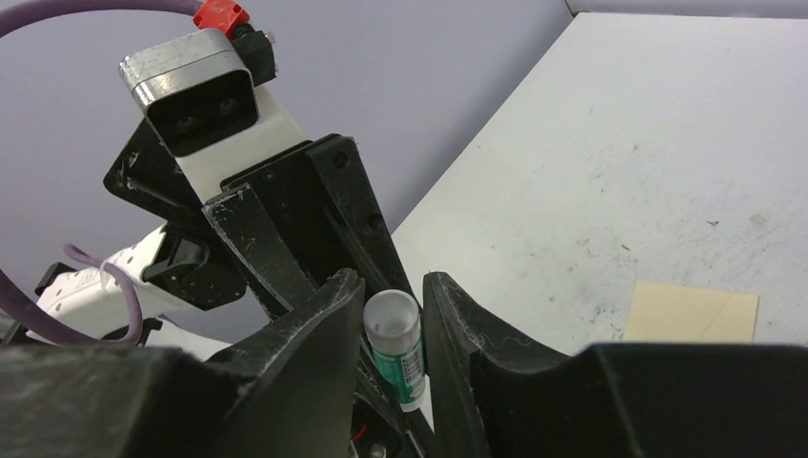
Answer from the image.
[request] I need to line up with the envelope. How far sideways, in m?
[reply] 0.299 meters right to line up with the envelope.
[request] In gripper-forward terms, how far away is the envelope from the tips, in m?
[reply] That'd be 0.126 meters.
